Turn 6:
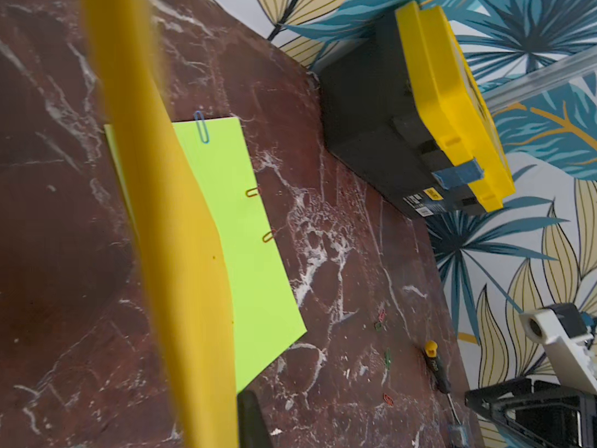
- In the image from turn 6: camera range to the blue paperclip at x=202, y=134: 13 inches.
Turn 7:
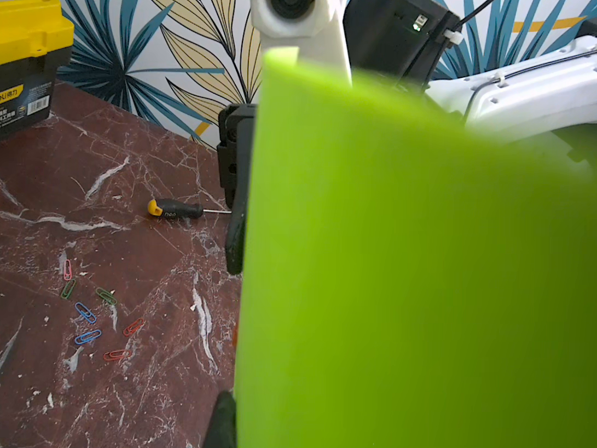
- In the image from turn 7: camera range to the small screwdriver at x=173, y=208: 21 inches.
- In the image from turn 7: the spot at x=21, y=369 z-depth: 12 inches.
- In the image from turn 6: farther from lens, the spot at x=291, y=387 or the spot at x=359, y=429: The spot at x=359, y=429.
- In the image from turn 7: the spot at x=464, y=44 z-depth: 26 inches.
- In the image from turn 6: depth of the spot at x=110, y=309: 9 inches.
